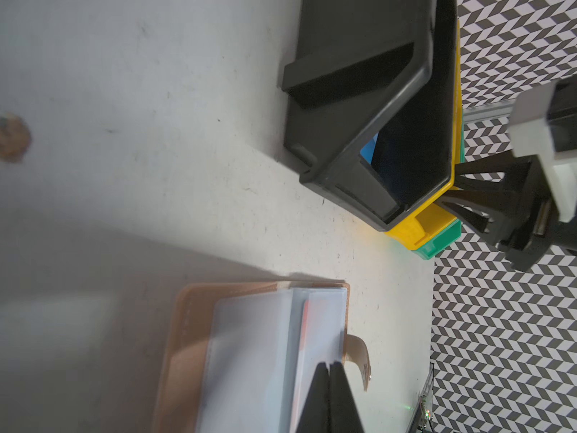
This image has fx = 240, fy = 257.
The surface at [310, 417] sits 6.1cm from the camera.
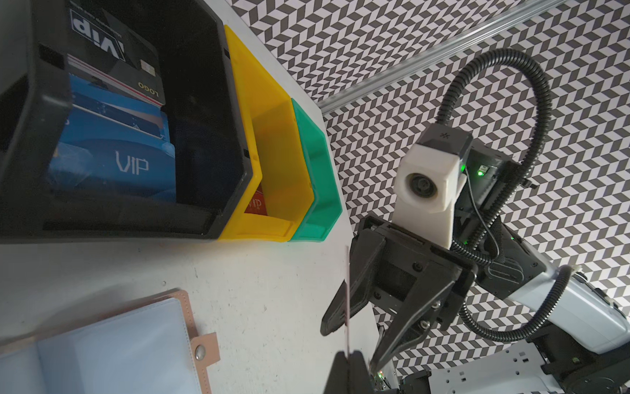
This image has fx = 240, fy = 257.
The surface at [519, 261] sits 23.0cm from the camera.
